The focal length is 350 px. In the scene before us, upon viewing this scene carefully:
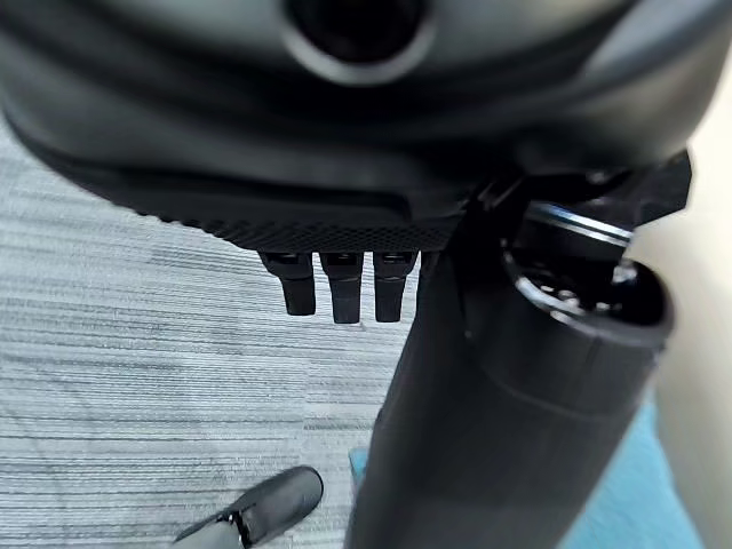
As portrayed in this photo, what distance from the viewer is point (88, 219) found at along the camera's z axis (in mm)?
567

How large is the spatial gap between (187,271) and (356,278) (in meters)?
0.538

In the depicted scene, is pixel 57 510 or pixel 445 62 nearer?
pixel 445 62

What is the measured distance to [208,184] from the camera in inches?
2.52

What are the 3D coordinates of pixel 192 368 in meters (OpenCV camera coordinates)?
(-0.301, 0.129, 0.550)

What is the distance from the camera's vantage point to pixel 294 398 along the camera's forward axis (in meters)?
0.574

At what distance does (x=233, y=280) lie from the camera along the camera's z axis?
0.600 metres

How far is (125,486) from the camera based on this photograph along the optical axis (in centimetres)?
49.1

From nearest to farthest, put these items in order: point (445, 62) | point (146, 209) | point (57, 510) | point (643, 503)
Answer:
point (445, 62)
point (146, 209)
point (643, 503)
point (57, 510)

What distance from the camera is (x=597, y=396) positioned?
0.060m

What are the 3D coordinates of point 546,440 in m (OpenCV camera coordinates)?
(0.031, 0.029, 0.065)

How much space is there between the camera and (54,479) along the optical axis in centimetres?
47.4

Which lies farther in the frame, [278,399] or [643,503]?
[278,399]

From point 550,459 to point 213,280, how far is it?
0.618 metres

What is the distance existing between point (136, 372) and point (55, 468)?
15.7 centimetres

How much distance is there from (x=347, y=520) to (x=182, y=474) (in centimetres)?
25.8

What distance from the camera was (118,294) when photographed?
1.807 feet
